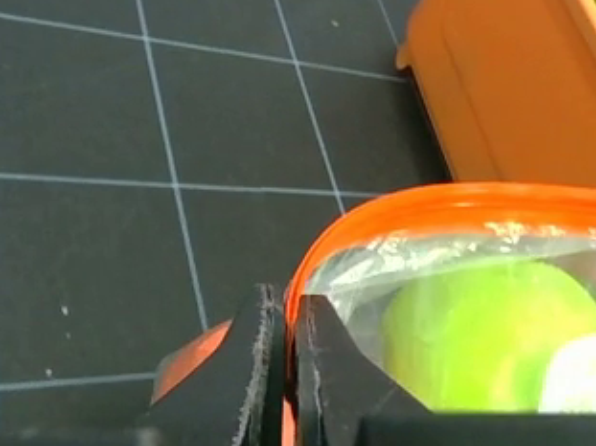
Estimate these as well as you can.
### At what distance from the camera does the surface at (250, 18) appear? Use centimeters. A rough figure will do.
Roughly 52 centimeters

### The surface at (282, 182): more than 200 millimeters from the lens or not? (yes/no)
Yes

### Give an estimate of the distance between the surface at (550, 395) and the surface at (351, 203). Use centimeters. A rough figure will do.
Roughly 29 centimeters

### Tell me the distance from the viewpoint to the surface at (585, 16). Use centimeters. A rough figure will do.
Roughly 39 centimeters

